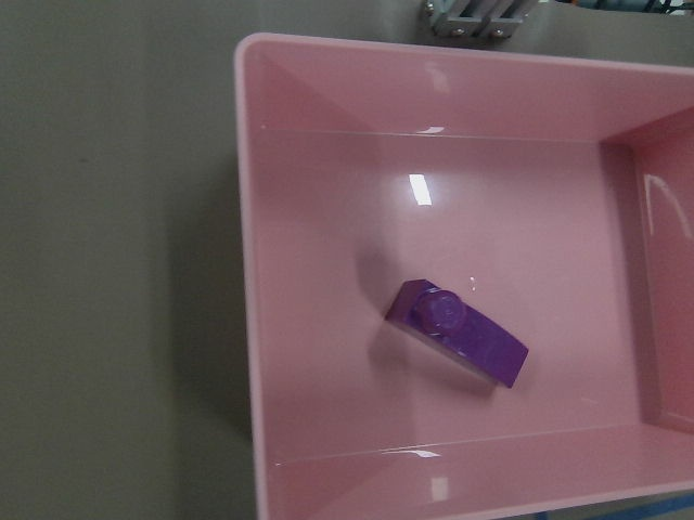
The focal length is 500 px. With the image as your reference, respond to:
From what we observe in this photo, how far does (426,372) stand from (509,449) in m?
0.076

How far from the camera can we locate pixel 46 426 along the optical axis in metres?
0.297

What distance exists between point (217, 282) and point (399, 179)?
14.6 cm

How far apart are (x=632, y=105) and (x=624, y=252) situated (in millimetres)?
116

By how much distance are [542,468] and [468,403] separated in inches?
2.58

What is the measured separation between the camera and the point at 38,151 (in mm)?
314

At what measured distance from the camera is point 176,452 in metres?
0.311

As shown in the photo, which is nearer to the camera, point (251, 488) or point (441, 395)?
point (251, 488)

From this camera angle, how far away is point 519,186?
0.383 m

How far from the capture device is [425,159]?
369 mm

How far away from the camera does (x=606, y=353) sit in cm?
38.3

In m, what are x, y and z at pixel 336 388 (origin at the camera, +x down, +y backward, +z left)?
(0.084, -0.337, 0.007)

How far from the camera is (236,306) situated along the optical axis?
0.328 meters

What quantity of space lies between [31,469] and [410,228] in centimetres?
28.0

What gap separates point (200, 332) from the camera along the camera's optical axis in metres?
0.322

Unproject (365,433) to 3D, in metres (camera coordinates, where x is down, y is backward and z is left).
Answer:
(0.114, -0.337, -0.012)

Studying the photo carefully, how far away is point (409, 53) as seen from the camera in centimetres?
26.7

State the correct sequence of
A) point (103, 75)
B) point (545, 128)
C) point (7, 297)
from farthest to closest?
point (545, 128)
point (103, 75)
point (7, 297)

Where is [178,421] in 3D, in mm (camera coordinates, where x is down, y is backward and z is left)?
(99, -314, 105)

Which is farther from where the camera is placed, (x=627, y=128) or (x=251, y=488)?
(x=627, y=128)

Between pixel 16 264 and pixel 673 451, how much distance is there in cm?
42.7

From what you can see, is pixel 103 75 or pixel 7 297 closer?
pixel 7 297

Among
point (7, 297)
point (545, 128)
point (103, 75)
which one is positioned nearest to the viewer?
point (7, 297)
